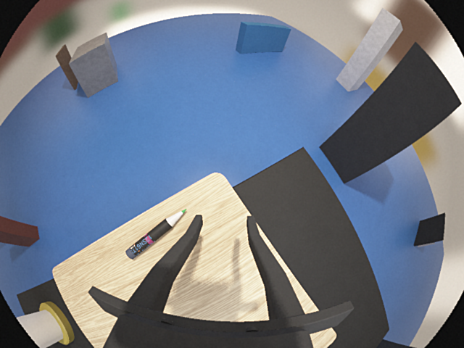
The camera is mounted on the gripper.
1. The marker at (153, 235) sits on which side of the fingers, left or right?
Left.
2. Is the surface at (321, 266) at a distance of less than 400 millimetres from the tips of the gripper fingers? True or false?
True.
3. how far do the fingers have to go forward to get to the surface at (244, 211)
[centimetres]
6.4 centimetres.
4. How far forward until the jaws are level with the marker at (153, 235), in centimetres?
1.3 centimetres.
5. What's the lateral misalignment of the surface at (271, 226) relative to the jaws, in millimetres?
Right 61 millimetres.
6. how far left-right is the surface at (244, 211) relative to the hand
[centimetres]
Right 2.3 centimetres.
